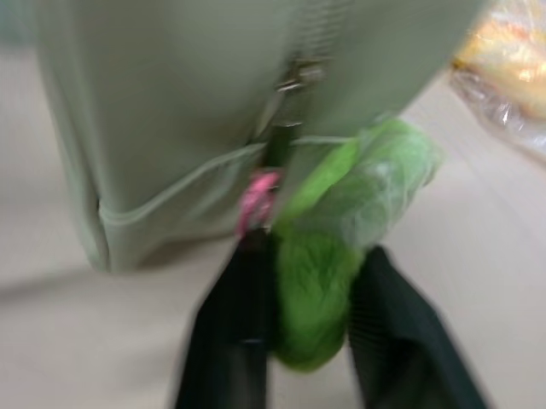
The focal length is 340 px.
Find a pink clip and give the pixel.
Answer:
(256,192)

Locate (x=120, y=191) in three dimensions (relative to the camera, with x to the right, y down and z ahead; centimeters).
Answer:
(-3.9, -0.4, 8.8)

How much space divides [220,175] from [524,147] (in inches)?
10.99

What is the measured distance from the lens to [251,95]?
0.255 ft

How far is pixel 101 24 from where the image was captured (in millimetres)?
56

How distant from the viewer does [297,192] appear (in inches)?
3.73

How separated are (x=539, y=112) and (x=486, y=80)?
0.06 meters

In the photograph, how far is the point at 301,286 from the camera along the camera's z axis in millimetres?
66

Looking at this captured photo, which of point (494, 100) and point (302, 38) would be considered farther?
point (494, 100)

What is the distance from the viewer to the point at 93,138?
7.3 cm

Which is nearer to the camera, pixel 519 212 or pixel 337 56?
pixel 337 56

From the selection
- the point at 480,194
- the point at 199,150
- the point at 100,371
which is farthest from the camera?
the point at 480,194

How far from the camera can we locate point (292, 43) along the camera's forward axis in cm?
7.0

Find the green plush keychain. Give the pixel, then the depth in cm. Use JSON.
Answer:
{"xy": [341, 221], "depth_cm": 7.1}

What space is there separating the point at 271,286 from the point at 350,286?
16 mm

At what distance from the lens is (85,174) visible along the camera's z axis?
8.4 cm

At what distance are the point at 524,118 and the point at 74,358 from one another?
1.160 feet

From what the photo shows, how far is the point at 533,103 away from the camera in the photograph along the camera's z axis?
0.29 m

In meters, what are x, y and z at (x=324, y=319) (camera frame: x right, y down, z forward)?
(0.011, 0.022, 0.064)
